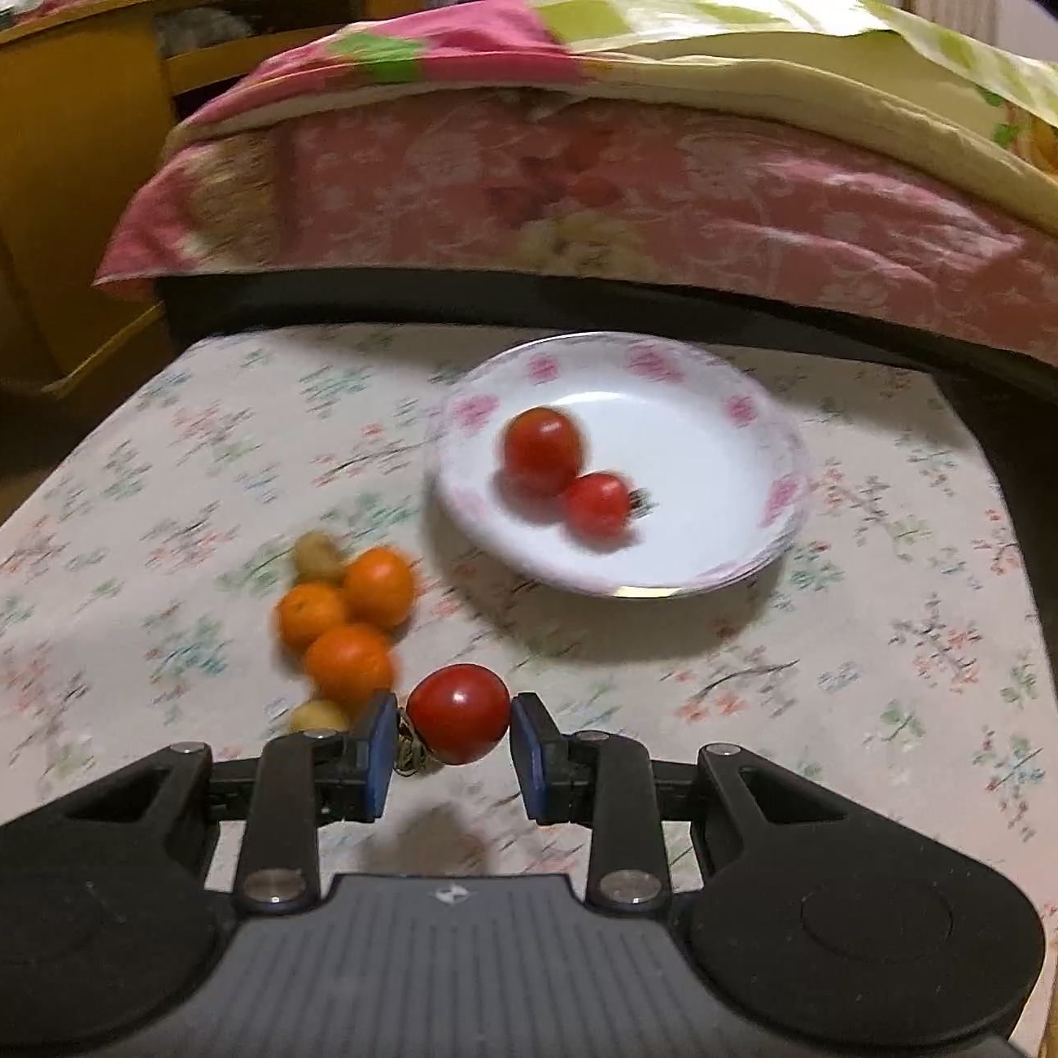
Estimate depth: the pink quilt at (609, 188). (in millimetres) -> Its depth is about 296 mm.
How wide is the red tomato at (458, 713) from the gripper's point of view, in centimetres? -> Around 2.5 cm, I'd say.
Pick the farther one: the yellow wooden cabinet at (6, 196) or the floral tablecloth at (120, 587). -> The yellow wooden cabinet, I'd say.
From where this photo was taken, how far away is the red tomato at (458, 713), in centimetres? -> The depth is 14.0 cm.
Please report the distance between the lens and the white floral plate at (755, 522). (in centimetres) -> It's about 25.6 cm away.
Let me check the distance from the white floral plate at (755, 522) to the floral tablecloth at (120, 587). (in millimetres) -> Looks like 314 mm.
